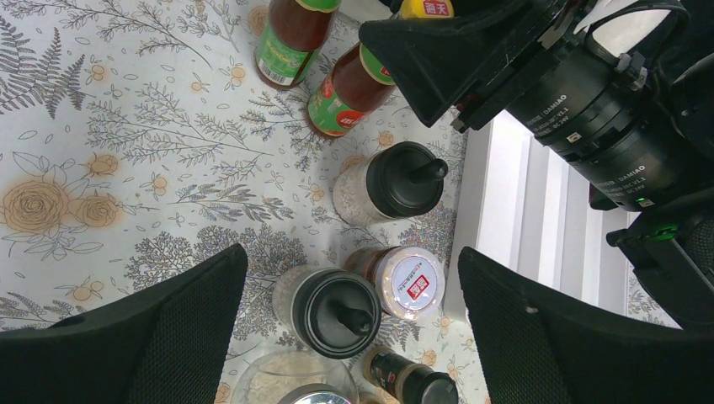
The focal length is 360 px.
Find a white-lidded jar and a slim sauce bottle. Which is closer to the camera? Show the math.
White-lidded jar: at (402, 269), depth ≈ 29.5 cm
Slim sauce bottle: at (301, 18), depth ≈ 26.4 cm
Depths: 26.4 < 29.5
Closer to the camera: slim sauce bottle
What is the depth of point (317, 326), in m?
0.247
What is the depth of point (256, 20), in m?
0.371
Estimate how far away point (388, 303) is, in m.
0.286
